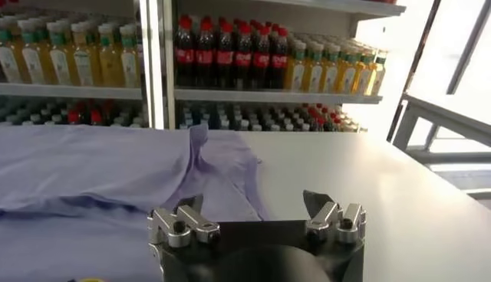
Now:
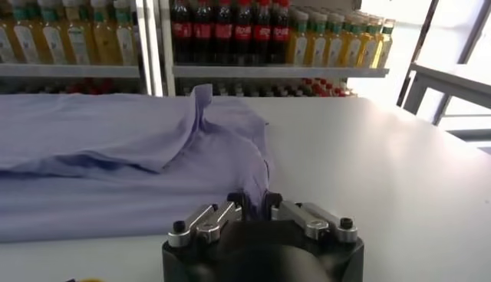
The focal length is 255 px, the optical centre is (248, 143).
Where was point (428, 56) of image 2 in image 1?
[420, 82]
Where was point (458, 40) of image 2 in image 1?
[447, 68]
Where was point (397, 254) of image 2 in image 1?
out of view
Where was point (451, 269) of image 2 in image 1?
out of view
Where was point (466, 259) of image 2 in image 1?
out of view
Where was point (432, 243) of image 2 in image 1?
out of view
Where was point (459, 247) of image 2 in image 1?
out of view
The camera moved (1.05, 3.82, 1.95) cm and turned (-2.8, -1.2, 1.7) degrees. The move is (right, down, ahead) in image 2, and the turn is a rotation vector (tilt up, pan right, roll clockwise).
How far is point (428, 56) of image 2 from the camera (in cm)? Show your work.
Match in image 1: (420, 82)
Lens distortion: small
Corrected for the turn = (420, 82) rotated by (2.8, 1.2, -1.7) degrees = (428, 62)
Parallax in y = 62 - 56 = 6 px, too small to triangulate
Depth ≈ 186.7 cm
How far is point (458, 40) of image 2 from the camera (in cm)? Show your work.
Match in image 1: (447, 68)
Lens distortion: small
Corrected for the turn = (447, 68) rotated by (2.8, 1.2, -1.7) degrees = (457, 47)
Parallax in y = 47 - 40 = 7 px, too small to triangulate
Depth ≈ 184.3 cm
